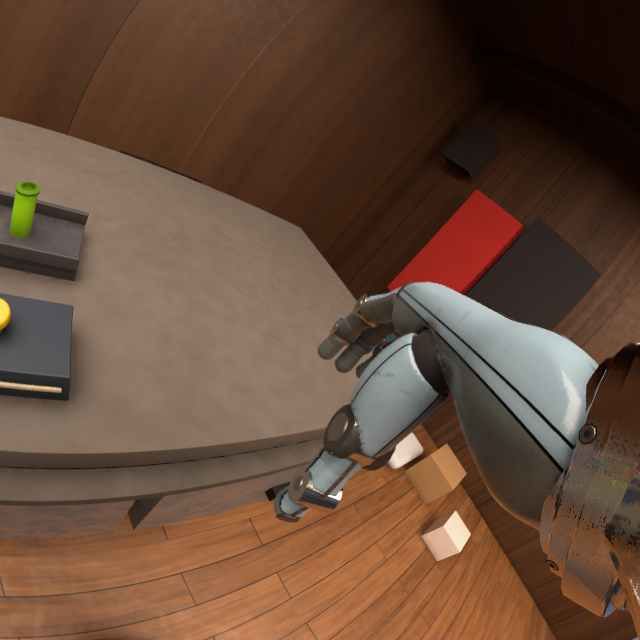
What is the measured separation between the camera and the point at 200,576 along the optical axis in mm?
761

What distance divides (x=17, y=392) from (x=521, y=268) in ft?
8.81

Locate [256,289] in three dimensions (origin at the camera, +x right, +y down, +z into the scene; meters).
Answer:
(-0.156, -0.075, 0.750)

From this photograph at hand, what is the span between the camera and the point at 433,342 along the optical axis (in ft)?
0.33

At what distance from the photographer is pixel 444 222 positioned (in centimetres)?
275.8

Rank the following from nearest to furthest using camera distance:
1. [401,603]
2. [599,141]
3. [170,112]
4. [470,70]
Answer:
[401,603] < [170,112] < [599,141] < [470,70]

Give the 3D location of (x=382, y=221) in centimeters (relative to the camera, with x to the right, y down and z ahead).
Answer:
(68.6, -108.1, 324.2)

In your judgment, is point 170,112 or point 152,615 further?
point 170,112

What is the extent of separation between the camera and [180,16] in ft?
3.51

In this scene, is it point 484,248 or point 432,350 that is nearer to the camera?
point 432,350

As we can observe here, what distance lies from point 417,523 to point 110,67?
3.42m

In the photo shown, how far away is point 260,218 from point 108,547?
1.33m

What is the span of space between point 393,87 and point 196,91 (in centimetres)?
161.7

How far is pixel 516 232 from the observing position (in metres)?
2.10

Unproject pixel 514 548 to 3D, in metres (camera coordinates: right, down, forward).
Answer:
(1.700, 1.997, 1.806)

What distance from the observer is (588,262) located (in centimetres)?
167.8

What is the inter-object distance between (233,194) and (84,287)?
2146 millimetres

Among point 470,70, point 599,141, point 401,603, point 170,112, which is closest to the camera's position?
point 401,603

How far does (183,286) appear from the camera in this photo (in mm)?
568

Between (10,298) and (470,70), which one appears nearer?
(10,298)

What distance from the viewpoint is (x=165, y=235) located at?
64.9cm

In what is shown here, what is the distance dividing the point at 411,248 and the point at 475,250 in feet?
2.51

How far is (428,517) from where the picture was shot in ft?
5.66
